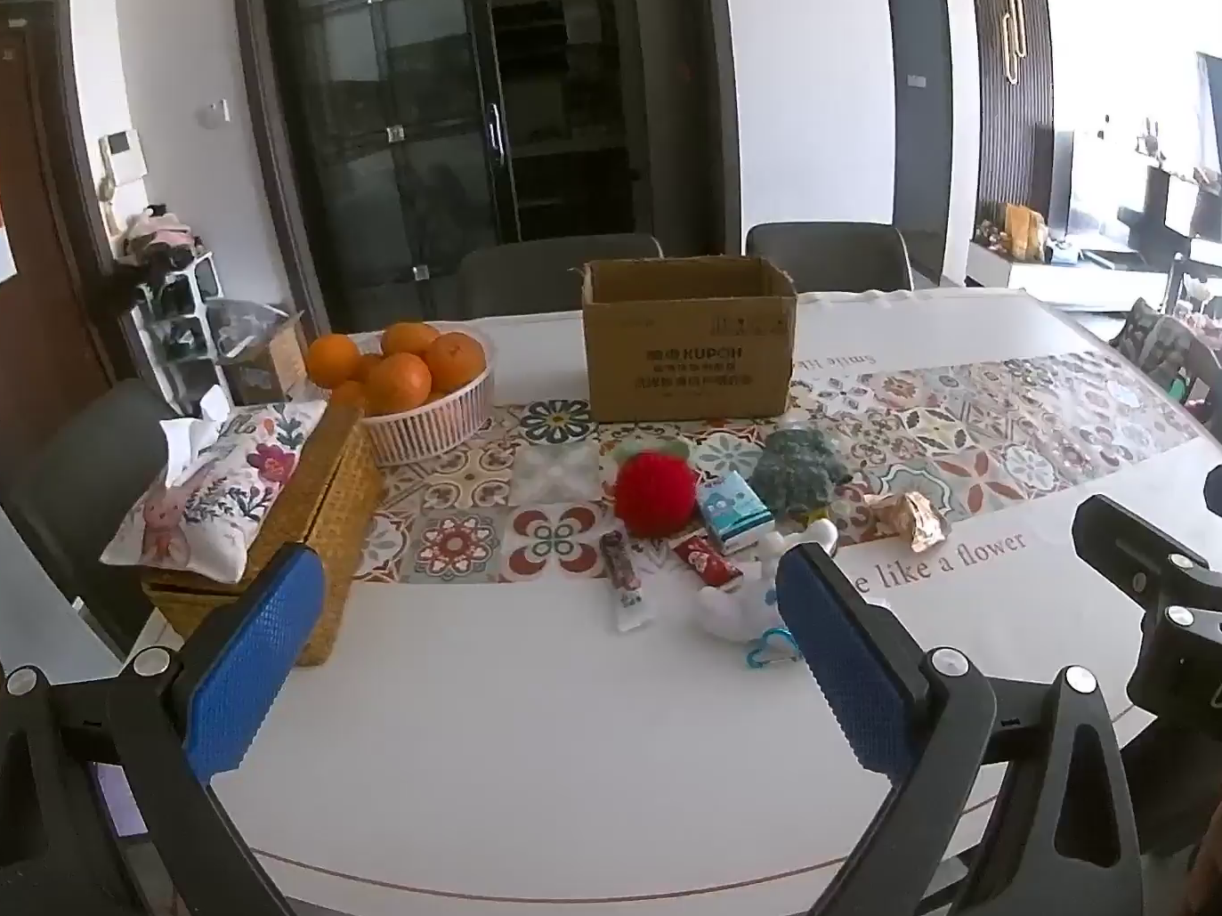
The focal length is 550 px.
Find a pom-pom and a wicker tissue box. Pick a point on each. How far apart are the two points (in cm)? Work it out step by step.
Pom-pom: at (652, 483), depth ~ 45.7 cm
Wicker tissue box: at (326, 507), depth ~ 42.8 cm
Difference in the image plane ~ 27.7 cm
Depth difference = 45.7 - 42.8 = 2.9 cm
Total distance = sqrt(difference in the image plane**2 + depth difference**2) = sqrt(27.7**2 + 2.9**2) = 27.9 cm
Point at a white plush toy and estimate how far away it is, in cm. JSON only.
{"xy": [741, 616], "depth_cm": 35.3}
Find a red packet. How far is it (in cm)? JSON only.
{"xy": [697, 551], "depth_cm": 42.9}
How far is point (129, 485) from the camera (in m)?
0.634
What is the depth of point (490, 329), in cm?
91.2
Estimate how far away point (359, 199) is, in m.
1.747
